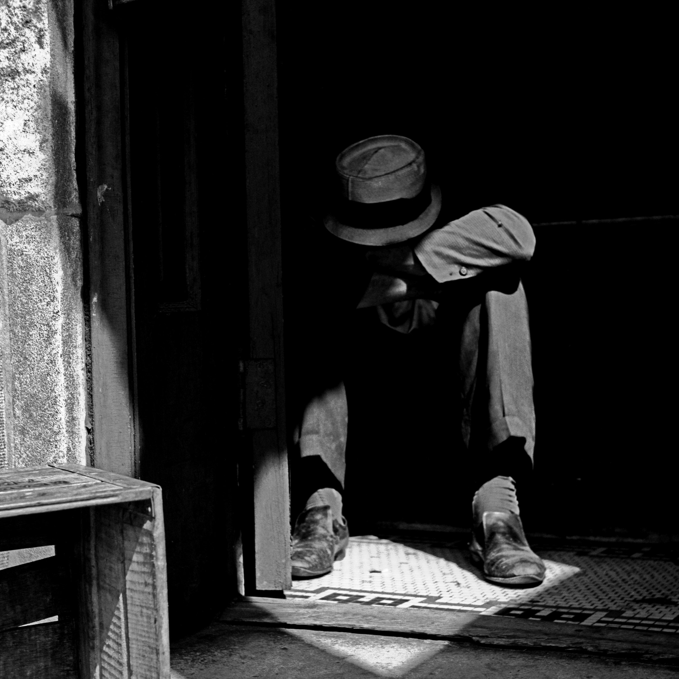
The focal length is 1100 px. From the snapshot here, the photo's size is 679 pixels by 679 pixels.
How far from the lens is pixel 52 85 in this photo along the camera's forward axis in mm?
2268

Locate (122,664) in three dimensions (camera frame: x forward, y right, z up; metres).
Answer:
(1.79, -0.36, -0.53)

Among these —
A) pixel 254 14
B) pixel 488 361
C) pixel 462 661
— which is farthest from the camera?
pixel 488 361

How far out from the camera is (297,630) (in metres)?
2.51

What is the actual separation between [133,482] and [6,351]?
2.27ft

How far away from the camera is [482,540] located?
3.04 meters

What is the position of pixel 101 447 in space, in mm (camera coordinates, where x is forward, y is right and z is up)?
(2306, -503, -229)

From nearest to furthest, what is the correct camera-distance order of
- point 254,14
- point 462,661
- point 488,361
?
point 462,661 → point 254,14 → point 488,361

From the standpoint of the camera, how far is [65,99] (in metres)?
2.29

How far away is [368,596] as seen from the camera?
2.79 metres

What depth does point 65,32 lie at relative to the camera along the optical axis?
230cm

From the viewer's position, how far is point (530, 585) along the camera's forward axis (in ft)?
9.35

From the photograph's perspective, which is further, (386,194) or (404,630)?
(386,194)

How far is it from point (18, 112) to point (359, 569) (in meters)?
1.59

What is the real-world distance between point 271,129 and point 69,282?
2.26ft

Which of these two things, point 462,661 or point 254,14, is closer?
point 462,661

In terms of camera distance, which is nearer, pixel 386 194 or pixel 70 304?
pixel 70 304

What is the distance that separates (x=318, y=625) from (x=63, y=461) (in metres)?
0.71

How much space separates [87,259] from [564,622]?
1.34 metres

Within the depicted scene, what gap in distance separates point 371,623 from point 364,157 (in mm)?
1388

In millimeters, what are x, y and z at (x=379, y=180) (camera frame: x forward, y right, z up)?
(3147, 114, 455)

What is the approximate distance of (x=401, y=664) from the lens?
7.36 ft

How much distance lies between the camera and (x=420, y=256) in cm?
311
